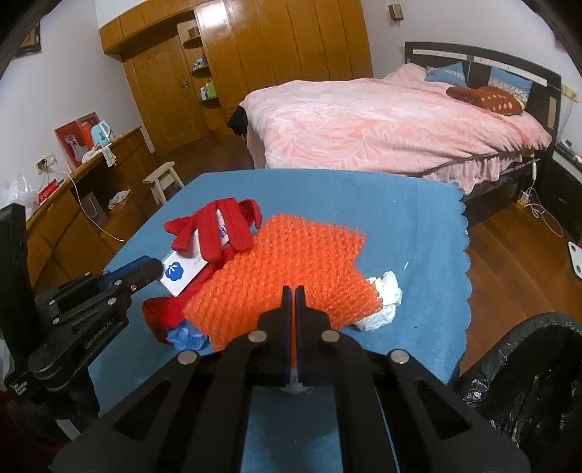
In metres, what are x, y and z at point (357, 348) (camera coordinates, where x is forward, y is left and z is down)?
(0.071, -0.023, 0.039)

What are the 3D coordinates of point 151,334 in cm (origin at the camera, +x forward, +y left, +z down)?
(22.0, 17.6, 11.9)

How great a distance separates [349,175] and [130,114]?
3.583 metres

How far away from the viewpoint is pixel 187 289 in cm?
17.7

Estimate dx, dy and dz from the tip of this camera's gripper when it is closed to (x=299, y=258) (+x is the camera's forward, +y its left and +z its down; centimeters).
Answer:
(4.8, -0.5, -2.1)

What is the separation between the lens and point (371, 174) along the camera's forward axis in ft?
1.245

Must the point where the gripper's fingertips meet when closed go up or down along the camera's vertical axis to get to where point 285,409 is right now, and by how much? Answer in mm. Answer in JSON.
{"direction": "down", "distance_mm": 107}

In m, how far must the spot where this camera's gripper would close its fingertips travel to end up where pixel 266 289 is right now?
0.032

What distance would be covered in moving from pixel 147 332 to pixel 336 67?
345.8 cm

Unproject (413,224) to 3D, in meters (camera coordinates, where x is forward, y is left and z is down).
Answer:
(0.273, -0.165, -0.020)

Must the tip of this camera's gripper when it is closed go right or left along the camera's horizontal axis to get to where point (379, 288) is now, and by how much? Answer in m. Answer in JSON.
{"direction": "right", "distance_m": 0.072}

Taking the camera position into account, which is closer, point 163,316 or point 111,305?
point 111,305

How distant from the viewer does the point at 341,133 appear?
548mm

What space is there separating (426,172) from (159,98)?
3.626m

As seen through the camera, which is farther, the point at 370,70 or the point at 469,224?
the point at 370,70

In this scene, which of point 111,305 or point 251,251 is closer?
point 111,305

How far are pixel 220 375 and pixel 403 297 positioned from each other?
7.89 inches

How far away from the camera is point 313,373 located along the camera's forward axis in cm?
6.5

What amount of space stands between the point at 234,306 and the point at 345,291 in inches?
3.17

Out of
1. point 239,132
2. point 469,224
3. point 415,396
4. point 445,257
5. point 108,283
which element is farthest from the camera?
point 239,132

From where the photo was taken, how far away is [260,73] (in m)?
2.280

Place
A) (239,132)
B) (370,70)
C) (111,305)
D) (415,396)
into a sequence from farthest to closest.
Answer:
(370,70)
(239,132)
(111,305)
(415,396)

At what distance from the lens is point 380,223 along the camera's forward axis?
28.5 centimetres

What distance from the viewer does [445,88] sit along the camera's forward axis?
1085 mm

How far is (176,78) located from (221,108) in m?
0.987

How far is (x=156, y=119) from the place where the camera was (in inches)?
103.91

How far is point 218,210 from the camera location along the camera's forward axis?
0.205 meters
